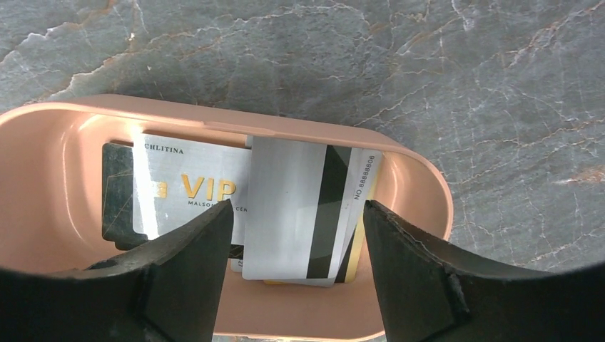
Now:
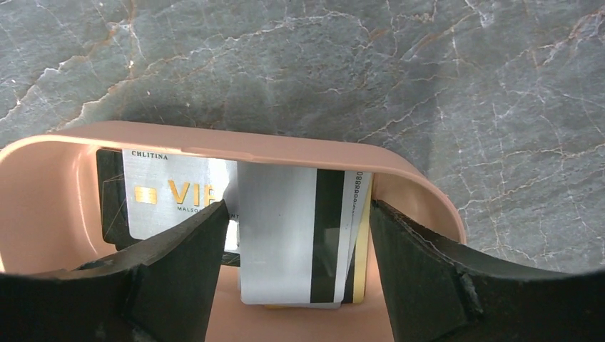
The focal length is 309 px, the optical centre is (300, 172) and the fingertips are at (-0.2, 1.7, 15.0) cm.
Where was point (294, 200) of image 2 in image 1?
[302, 179]
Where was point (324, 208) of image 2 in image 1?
[329, 187]
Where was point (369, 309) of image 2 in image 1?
[359, 286]
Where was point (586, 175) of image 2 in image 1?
[534, 162]
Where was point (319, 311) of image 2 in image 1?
[314, 288]
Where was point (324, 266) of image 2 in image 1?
[322, 244]
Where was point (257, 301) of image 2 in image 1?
[256, 277]
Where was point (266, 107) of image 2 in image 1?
[270, 90]
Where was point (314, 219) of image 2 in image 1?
[319, 197]
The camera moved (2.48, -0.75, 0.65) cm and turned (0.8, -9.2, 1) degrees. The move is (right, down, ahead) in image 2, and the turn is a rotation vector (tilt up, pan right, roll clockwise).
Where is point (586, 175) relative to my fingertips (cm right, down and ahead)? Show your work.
In image 1: (534, 162)
Lens distortion: small
Corrected for the turn = (534, 162) rotated by (-0.8, 9.2, -1) degrees = (623, 160)
Disparity in x = 623 - 586 = 37 px
Pixels from centre = 623 - 300 = 323 px
Depth = (focal length * move right - pixels from centre * move ahead) / disparity = (309 * 2.48 - 323 * 0.65) / 37 = (766.32 - 209.95) / 37 = 556.37 / 37 = 15.0 cm
Right of the camera = (x - centre x) * depth / focal length = (586 - 300) * 15.0 / 309 = 13.9 cm
Down from the camera = (y - centre y) * depth / focal length = (175 - 172) * 15.0 / 309 = 0.1 cm
From the fingertips = (right, down, depth) - fingertips = (13.9, 0.1, 15.0) - (-0.2, 1.7, 15.0) = (14.1, -1.6, 0.0) cm
Between the fingers? no
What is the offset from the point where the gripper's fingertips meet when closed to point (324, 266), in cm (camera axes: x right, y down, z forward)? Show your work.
In image 1: (322, 244)
Lens distortion: small
Corrected for the turn = (322, 244) rotated by (-0.8, 9.2, -1) degrees = (374, 250)
Disparity in x = 374 - 324 = 50 px
Pixels from centre = 374 - 300 = 74 px
Depth = (focal length * move right - pixels from centre * move ahead) / disparity = (309 * 2.48 - 74 * 0.65) / 50 = (766.32 - 48.1) / 50 = 718.22 / 50 = 14.4 cm
Right of the camera = (x - centre x) * depth / focal length = (324 - 300) * 14.4 / 309 = 1.1 cm
Down from the camera = (y - centre y) * depth / focal length = (266 - 172) * 14.4 / 309 = 4.4 cm
From the fingertips = (right, down, depth) - fingertips = (1.1, 4.4, 14.4) - (-0.2, 1.7, 15.0) = (1.3, 2.7, -0.6) cm
Between the fingers? maybe
